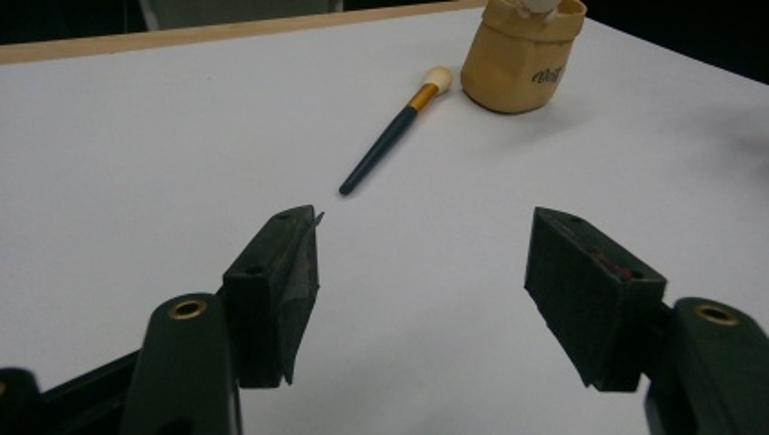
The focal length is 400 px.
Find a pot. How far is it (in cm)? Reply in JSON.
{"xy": [521, 55], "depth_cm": 29.3}
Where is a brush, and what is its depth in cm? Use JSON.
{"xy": [394, 133], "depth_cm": 27.1}
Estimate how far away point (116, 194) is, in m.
0.212
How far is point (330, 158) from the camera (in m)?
0.258
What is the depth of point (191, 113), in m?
0.279
